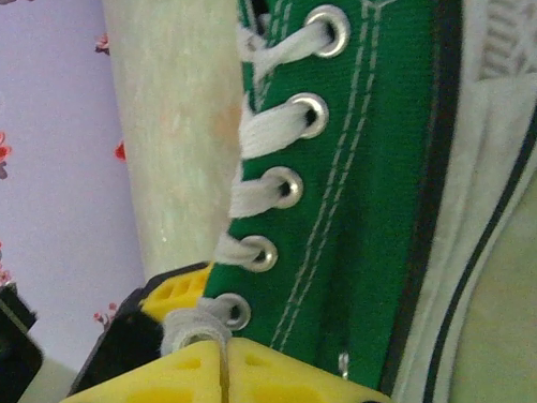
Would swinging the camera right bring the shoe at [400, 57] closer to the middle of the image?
yes
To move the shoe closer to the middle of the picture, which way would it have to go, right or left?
left
